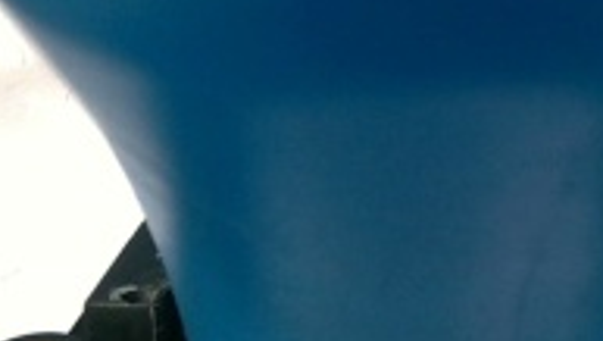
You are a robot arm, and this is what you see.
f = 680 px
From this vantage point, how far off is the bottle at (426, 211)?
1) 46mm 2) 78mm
1)
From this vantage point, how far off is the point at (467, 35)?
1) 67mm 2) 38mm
2)
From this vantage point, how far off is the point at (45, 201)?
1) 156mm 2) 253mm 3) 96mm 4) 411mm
2)
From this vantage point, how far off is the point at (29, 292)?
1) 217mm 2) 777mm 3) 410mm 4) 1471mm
1)
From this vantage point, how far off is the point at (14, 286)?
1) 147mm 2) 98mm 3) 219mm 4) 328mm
3)
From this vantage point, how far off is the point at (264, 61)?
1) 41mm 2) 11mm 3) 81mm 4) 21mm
1)
